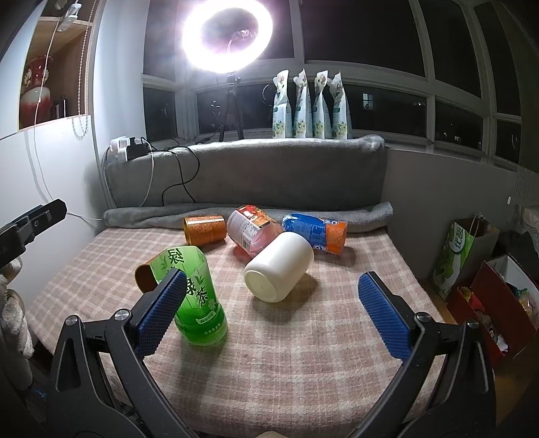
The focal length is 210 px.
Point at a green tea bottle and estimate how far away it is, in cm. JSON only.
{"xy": [201, 320], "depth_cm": 19.5}
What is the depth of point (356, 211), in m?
0.44
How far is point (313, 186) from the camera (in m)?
0.48
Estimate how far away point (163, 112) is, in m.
0.98
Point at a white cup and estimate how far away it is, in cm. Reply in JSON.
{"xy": [270, 276], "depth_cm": 25.4}
